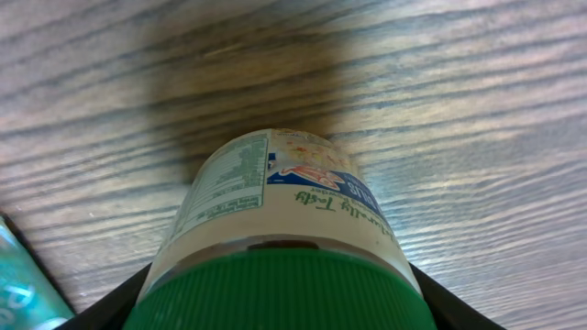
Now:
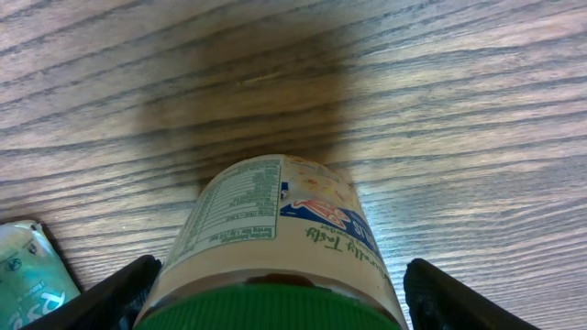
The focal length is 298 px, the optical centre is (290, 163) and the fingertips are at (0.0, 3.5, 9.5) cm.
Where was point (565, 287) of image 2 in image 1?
[541, 256]
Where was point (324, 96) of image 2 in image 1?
[289, 67]
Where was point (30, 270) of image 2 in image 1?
out of view
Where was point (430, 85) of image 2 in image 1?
[397, 53]
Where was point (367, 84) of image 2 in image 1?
[332, 54]
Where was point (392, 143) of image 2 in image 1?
[362, 115]
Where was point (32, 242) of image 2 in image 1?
out of view
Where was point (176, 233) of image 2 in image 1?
[147, 219]
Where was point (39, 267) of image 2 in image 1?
[2, 259]
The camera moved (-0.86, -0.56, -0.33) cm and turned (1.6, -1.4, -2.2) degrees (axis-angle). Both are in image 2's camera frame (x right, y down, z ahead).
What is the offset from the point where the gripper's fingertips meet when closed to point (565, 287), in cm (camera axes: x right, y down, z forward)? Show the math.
Match in image 1: (541, 256)
Lens distortion: small
Corrected for the turn = (541, 256) rotated by (-1.6, 1.4, 2.2) degrees = (552, 277)
Shift in x = 552 - 565 = -13 px
Pixels from centre = 552 - 290 = 262 px
Depth = (focal length * move right - pixels from centre * move ahead) / shift = (298 * (-0.86) - 262 * (-0.33)) / (-13) = (-256.28 - (-86.46)) / (-13) = -169.82 / (-13) = 13.1 cm
Right of the camera = (x - centre x) * depth / focal length = (565 - 290) * 13.1 / 298 = 12.1 cm
Down from the camera = (y - centre y) * depth / focal length = (287 - 163) * 13.1 / 298 = 5.5 cm
Offset = (right, down, depth) - fingertips = (12.1, 5.5, 13.1) - (0.0, 3.5, 9.5) = (12.1, 2.0, 3.6) cm
If I closed now, would that point be between the fingertips? no
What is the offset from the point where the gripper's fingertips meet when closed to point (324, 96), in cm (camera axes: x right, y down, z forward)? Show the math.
Match in image 1: (289, 67)
Lens distortion: small
Corrected for the turn = (289, 67) rotated by (-1.6, 1.4, 2.2) degrees = (300, 76)
Shift in x = 300 - 324 = -24 px
Pixels from centre = 300 - 290 = 10 px
Depth = (focal length * move right - pixels from centre * move ahead) / shift = (298 * (-0.86) - 10 * (-0.33)) / (-24) = (-256.28 - (-3.3)) / (-24) = -252.98 / (-24) = 10.5 cm
Right of the camera = (x - centre x) * depth / focal length = (324 - 290) * 10.5 / 298 = 1.2 cm
Down from the camera = (y - centre y) * depth / focal length = (96 - 163) * 10.5 / 298 = -2.4 cm
Offset = (right, down, depth) - fingertips = (1.2, -2.4, 10.5) - (0.0, 3.5, 9.5) = (1.2, -5.9, 1.0) cm
If I closed now, would that point be between the fingertips? no
